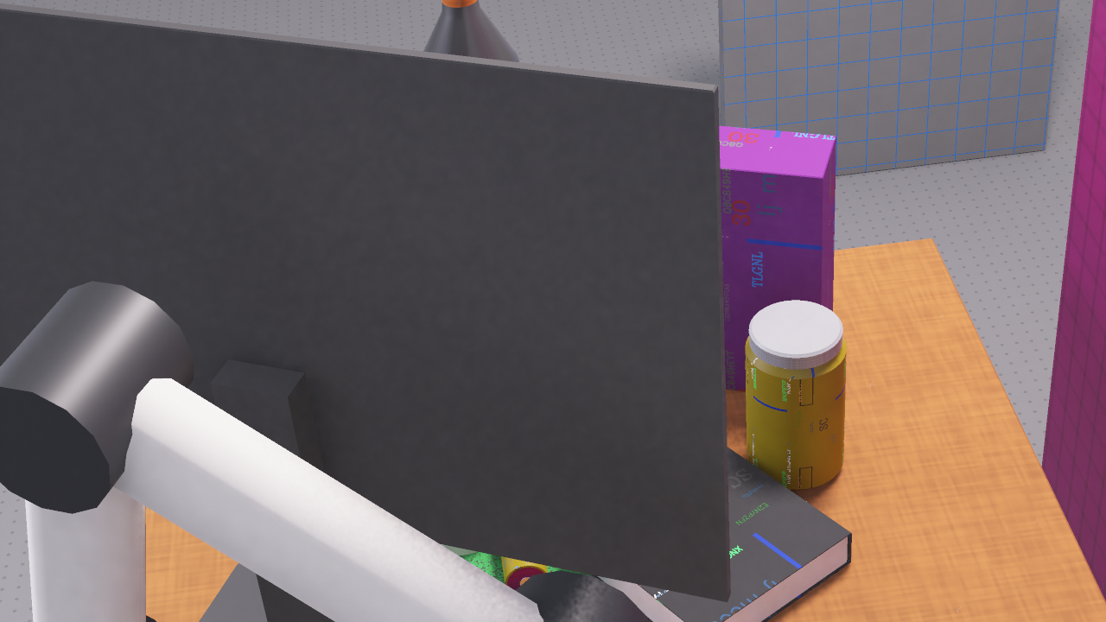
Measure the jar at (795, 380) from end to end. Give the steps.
Physical size ≈ 15.0 cm
Edges: (795, 301), (795, 489)
Size in the image = 489 - 301 = 188 px
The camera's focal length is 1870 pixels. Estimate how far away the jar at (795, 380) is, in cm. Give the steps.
Depth = focal length × physical size / size in the image = 1870 × 15.0 / 188 = 149.2 cm
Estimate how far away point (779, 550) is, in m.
1.383
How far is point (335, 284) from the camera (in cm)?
113.8
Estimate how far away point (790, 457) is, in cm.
145.4
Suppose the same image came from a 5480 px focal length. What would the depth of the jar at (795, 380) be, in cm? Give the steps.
Depth = focal length × physical size / size in the image = 5480 × 15.0 / 188 = 437.2 cm
